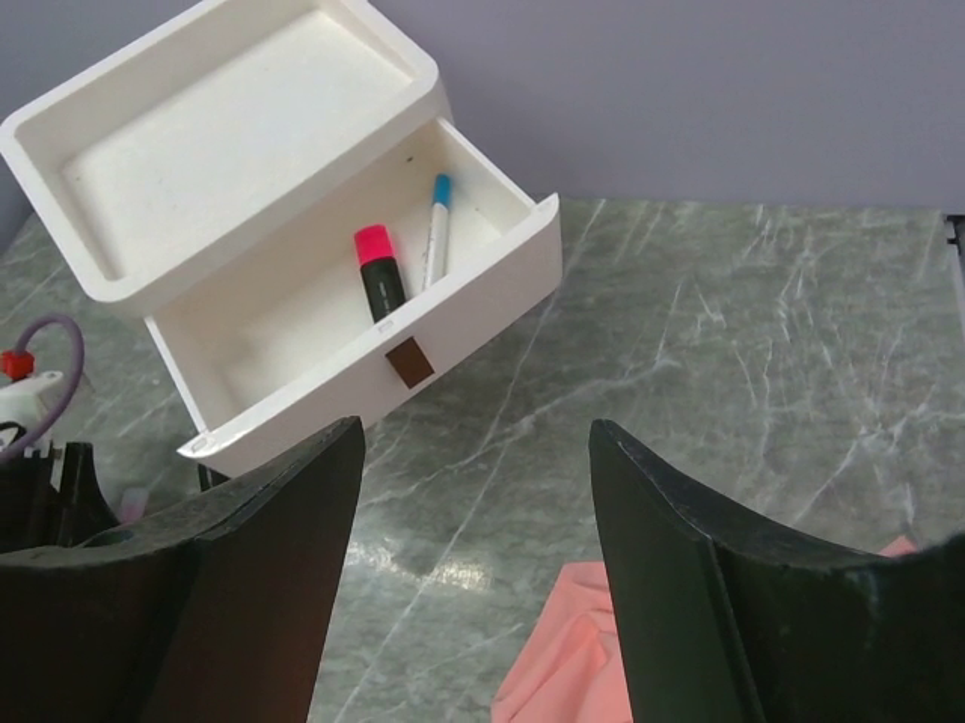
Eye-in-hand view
Query: How far does the drawer at [273, 347] sit to either side of the jaws? Reply in plain English.
Result: Maybe 157 mm left.
Query: How much further along its pointing direction must the tool tip go to reach the level of the blue-capped white pen at [438, 247]? Reply in plain English.
Result: Approx. 261 mm.
Query: Could you work out how far sideways the hand must move to line up with the blue-capped white pen at [438, 247]? Reply in plain English.
Result: My estimate is 38 mm left.
Query: How far is the red-and-black marker at [373, 244] from my fingertips? Reply in plain English.
Result: It's 317 mm.
Query: tcp to the drawer at [273, 347] along the approach axis, how far
Reply in plain English.
Result: That'd be 199 mm.
Query: Left or right: where is the salmon-pink cloth at [564, 678] relative to the jaws? Reply in plain English.
Result: Right, no doubt.
Query: Question for the scene: gripper goes 30 mm ahead in its facing direction — is the salmon-pink cloth at [564, 678] still beyond it?
Result: no
